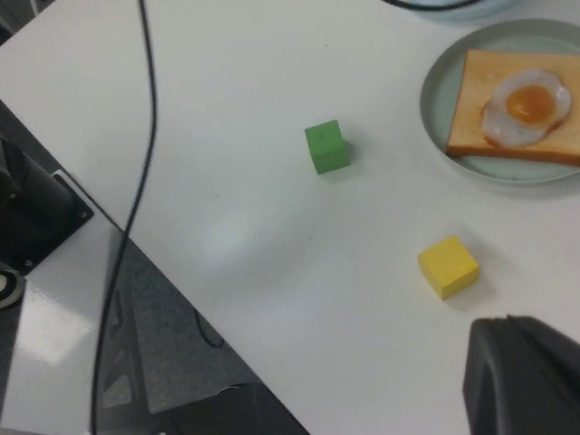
Straight-line distance, the green cube @ (327, 147) to the yellow cube @ (448, 267): 16.5 centimetres.
The white table @ (252, 241) has a depth from the camera of 55.0 centimetres.
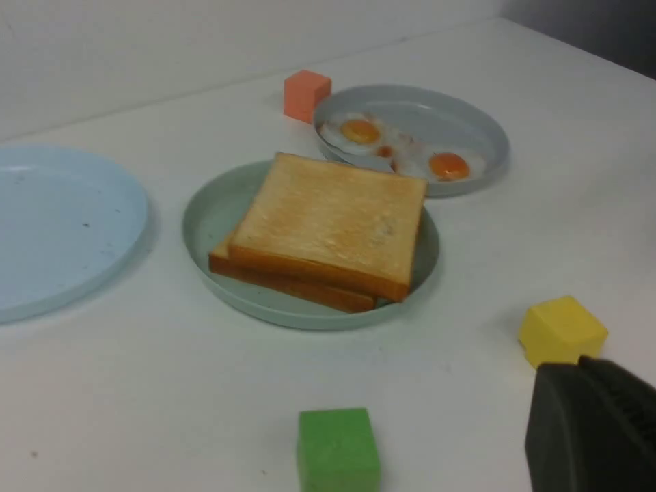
Straight-line distance, the green cube @ (337, 447) to the yellow cube @ (561, 329): 16.0 centimetres.
The green cube @ (337, 447) has a depth from the camera of 27.8 centimetres.
